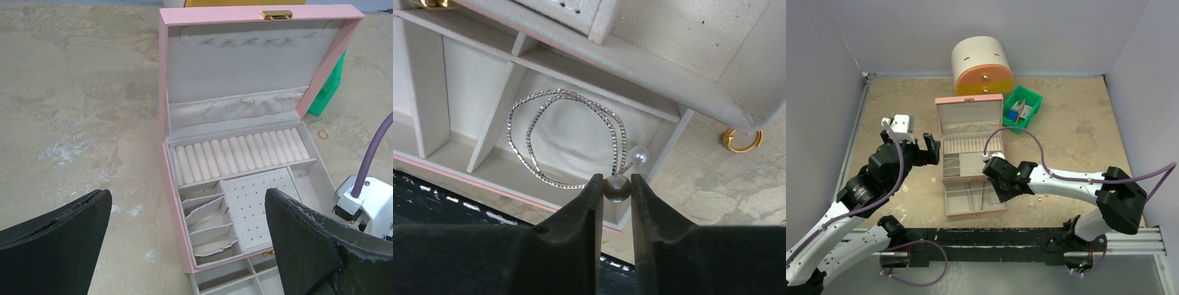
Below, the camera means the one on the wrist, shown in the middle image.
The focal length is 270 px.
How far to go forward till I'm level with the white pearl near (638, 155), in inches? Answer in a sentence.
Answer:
The white pearl near (638, 155) lies ahead of the gripper tips, along the gripper axis, by 0.6 in.
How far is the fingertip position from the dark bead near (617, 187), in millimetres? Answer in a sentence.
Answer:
The straight-line distance between the gripper tips and the dark bead near (617, 187) is 19 mm.
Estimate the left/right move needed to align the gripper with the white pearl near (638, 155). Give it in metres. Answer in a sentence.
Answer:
Centering the tool tip on the white pearl near (638, 155) calls for a sideways translation of 0.012 m right.
